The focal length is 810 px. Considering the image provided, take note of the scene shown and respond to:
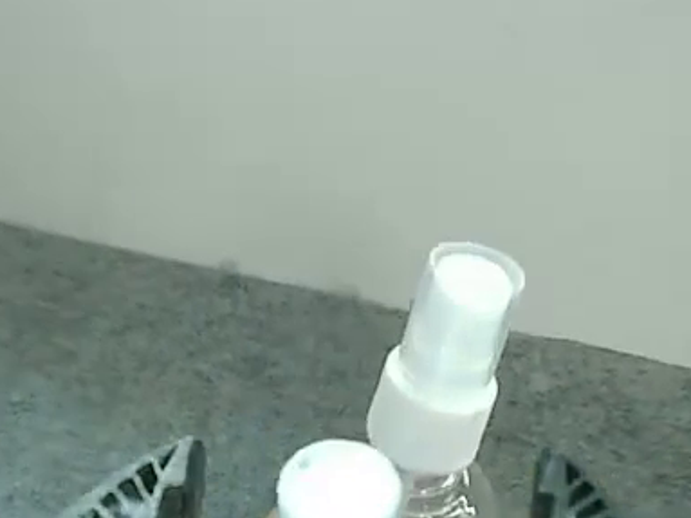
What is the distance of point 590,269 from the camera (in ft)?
1.131

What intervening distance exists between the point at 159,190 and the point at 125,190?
0.021 meters

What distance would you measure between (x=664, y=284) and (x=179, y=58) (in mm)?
224

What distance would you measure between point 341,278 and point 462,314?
24.3cm

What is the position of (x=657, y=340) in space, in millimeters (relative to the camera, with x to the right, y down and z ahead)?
(130, 34, 351)

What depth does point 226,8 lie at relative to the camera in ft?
1.114

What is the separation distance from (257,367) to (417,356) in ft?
0.665

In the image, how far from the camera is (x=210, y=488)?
0.291 meters

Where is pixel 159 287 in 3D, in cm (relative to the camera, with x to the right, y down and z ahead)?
(-9.2, 1.4, 39.5)

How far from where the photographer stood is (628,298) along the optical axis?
1.135ft

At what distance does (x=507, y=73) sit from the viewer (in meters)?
0.316

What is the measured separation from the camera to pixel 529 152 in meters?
0.329

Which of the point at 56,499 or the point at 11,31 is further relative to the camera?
the point at 11,31

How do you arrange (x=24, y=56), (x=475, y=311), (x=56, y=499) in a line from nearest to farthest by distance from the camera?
(x=475, y=311) → (x=56, y=499) → (x=24, y=56)

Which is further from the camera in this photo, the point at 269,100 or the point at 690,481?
the point at 269,100

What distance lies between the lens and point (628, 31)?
29.6 cm

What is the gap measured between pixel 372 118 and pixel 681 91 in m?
0.114

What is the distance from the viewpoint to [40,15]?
0.370 meters

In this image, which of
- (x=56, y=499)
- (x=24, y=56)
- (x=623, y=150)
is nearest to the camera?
(x=56, y=499)

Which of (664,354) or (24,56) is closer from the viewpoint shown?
(664,354)

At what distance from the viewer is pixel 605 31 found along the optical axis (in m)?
0.298

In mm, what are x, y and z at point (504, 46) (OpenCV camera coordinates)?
(58, -78, 311)

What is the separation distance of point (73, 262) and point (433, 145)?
197 mm
